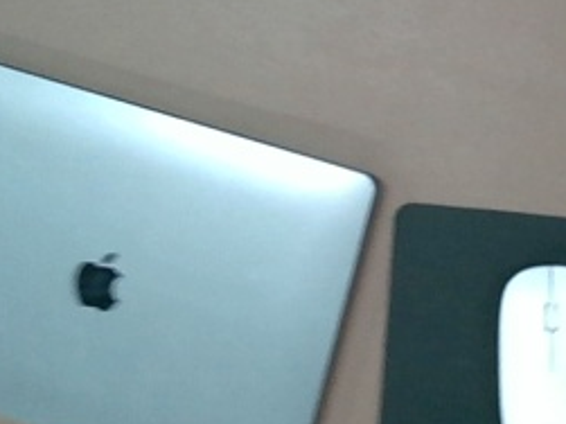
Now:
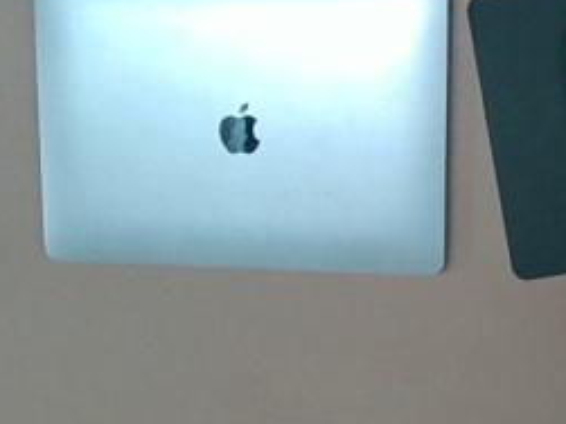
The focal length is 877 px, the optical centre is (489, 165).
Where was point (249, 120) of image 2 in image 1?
[111, 274]
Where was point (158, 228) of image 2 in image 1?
out of view
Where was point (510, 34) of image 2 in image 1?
[436, 259]
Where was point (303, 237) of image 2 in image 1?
[138, 423]
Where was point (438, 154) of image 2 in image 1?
[316, 375]
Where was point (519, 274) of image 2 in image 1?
out of view
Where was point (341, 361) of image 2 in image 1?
out of view
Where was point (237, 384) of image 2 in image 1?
out of view
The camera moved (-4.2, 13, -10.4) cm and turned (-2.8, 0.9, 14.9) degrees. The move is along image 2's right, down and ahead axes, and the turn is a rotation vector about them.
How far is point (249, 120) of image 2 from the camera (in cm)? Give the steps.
Same point in image 1: (111, 274)
Lens distortion: small
With the camera's turn undone = (111, 274) rotated by (2.8, -0.9, -14.9) degrees = (133, 327)
Shift in y = 327 − 120 = 207 px
Pixels from centre = 327 − 165 = 162 px
Depth = (focal length × move down − pixels from centre × move ahead) / shift = (877 × 13 − 162 × (-10.4)) / 207 = (11401 − (-1684.8)) / 207 = 13085.8 / 207 = 63.2 cm
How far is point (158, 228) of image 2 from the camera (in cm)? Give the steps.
Same point in image 1: out of view, so can't triangulate
Depth ≈ 65.3 cm
